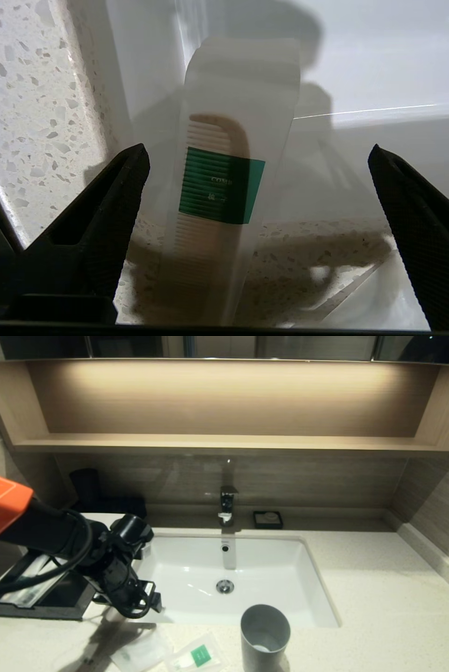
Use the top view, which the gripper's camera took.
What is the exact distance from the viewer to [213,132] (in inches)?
4.29

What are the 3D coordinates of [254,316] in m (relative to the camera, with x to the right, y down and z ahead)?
(0.015, 0.074, 0.148)

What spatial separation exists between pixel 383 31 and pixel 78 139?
215 millimetres

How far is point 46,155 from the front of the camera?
0.382ft

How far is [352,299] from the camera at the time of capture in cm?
13.9

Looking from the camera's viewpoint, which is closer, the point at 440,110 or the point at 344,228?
the point at 344,228

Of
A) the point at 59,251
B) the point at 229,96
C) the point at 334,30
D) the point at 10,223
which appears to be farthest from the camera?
the point at 334,30

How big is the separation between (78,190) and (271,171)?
0.08 meters

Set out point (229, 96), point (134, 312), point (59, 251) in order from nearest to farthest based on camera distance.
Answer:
point (59, 251)
point (229, 96)
point (134, 312)

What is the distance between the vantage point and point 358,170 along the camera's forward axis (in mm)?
176

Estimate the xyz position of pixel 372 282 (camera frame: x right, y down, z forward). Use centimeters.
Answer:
(6.8, 5.3, 13.5)

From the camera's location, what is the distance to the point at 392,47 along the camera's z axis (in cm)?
21.8

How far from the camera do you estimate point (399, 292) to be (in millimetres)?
136

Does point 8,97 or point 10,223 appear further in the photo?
point 10,223

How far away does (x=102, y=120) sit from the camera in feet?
0.38

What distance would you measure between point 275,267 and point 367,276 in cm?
4.2

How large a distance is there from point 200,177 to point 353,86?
168 mm

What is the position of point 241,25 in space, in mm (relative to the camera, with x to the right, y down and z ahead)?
(12, -101, 214)

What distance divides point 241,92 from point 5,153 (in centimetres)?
9.2

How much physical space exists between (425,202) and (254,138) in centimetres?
5.9

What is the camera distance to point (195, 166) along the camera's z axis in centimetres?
11.3

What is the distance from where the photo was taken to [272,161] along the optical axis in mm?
112

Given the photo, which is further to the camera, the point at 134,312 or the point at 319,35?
the point at 319,35
